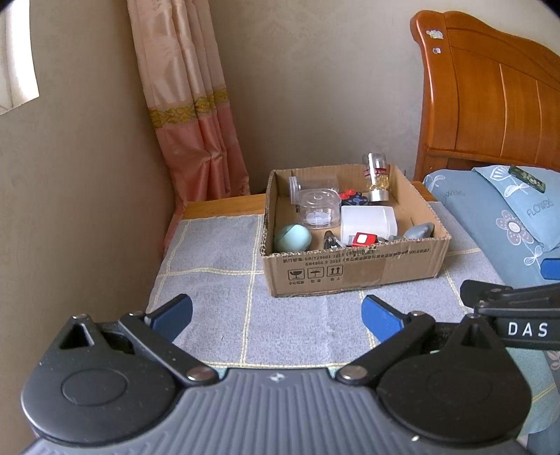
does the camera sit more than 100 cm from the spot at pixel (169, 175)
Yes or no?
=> No
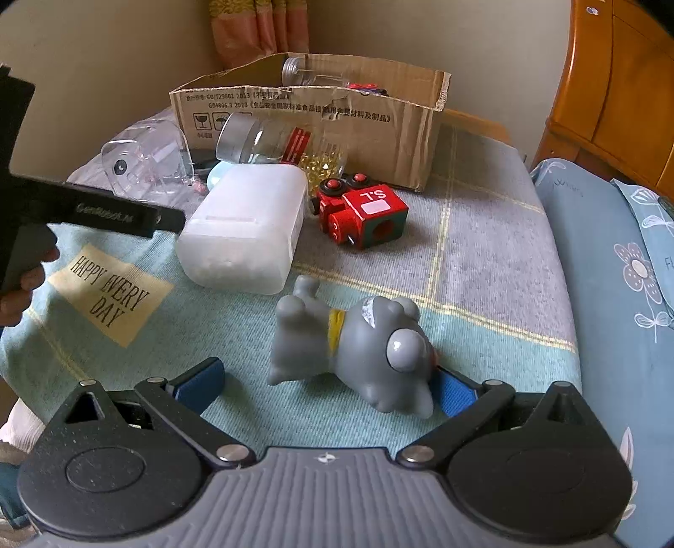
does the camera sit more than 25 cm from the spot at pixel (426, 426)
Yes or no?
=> No
